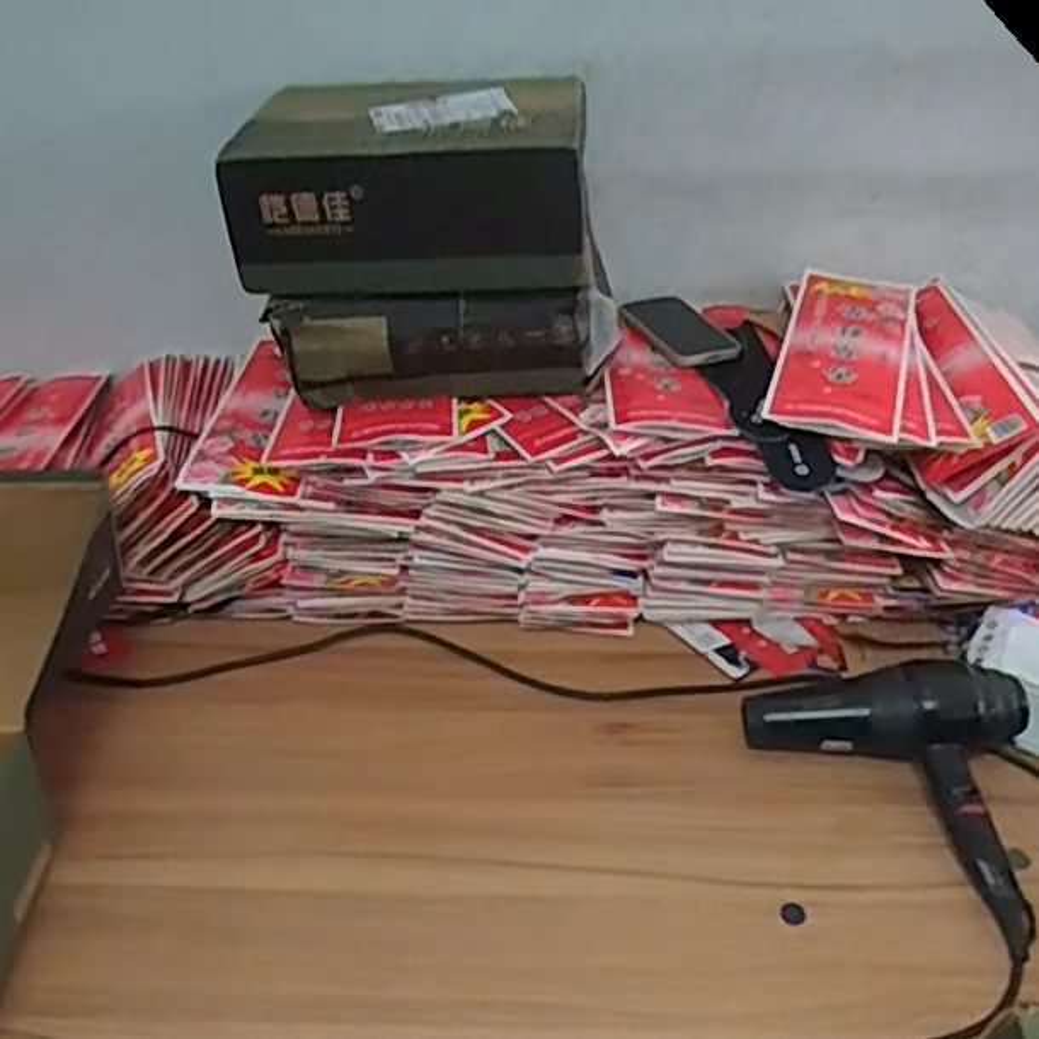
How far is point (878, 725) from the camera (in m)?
0.791
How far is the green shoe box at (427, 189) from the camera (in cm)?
93.3
